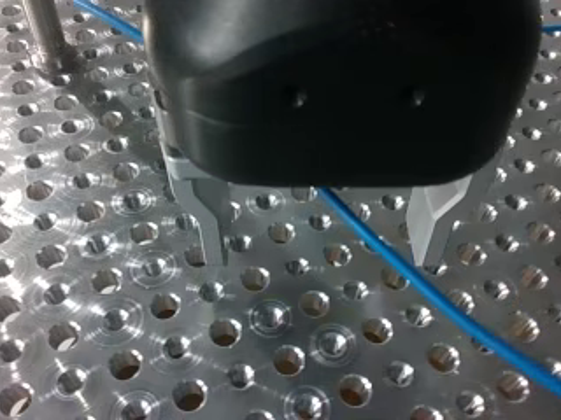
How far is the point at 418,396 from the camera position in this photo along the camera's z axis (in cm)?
14.6

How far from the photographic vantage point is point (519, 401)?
0.483 feet

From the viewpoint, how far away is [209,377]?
5.75 inches

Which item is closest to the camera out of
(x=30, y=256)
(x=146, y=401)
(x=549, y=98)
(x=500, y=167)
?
(x=146, y=401)

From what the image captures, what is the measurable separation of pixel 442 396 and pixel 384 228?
5.8 centimetres

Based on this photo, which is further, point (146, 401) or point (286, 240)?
point (286, 240)

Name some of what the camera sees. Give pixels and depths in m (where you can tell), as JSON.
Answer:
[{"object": "cable", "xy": [451, 307]}, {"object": "metal post", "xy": [46, 35], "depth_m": 0.211}]

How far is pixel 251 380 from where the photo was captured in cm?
14.7

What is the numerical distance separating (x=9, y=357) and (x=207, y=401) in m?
0.056

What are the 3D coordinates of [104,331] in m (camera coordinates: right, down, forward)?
(-0.051, 0.035, 0.152)

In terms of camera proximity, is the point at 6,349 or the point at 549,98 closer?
the point at 6,349

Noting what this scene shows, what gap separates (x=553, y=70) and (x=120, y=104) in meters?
0.190

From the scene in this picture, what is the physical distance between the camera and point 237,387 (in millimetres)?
146

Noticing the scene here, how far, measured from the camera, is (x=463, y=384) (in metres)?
0.149

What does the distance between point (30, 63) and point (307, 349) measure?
16.6cm

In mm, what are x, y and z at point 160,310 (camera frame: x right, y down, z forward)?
(-37, 31, 163)

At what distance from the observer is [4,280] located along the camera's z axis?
0.161 meters

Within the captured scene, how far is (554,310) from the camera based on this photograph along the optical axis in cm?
16.7
